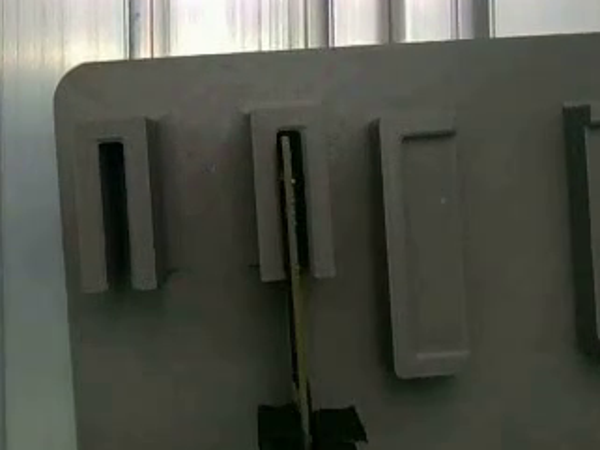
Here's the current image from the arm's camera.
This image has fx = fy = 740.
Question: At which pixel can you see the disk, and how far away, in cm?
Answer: No disk in view, so I can't say.

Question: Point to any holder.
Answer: (266,202)

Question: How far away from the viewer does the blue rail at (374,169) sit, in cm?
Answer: I can't spot any blue rail.

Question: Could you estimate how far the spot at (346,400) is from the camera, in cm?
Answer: Close to 17.8 cm.

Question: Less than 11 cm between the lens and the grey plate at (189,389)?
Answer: nope

